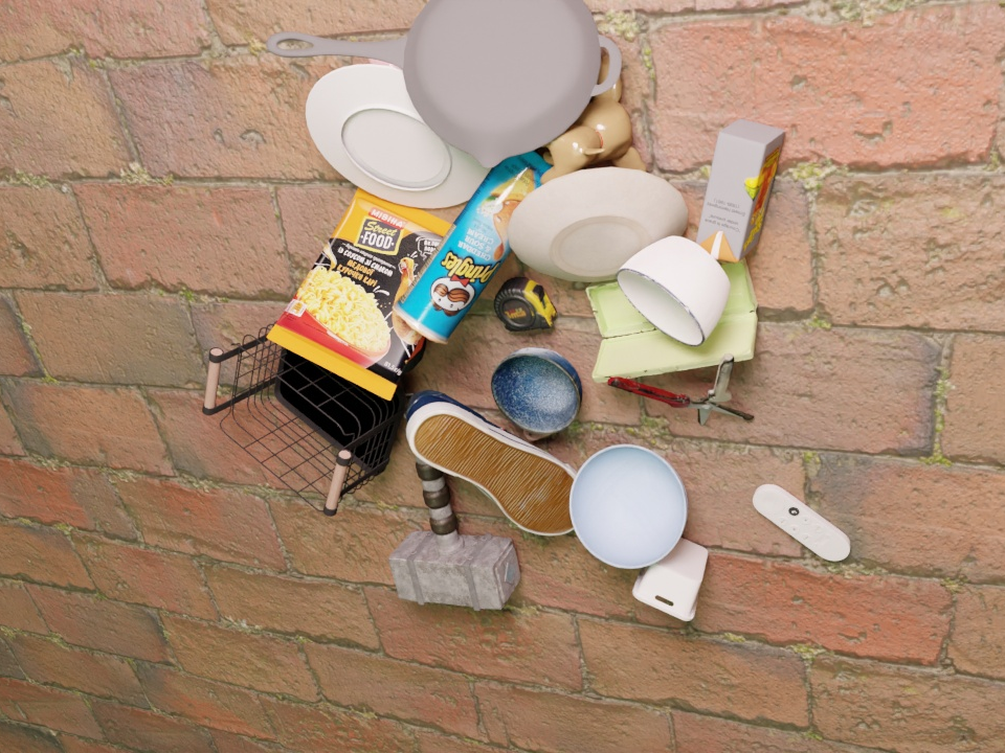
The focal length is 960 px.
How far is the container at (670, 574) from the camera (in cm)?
122.2
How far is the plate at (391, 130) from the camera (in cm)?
103.8
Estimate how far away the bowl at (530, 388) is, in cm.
117.1
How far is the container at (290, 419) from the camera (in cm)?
126.0
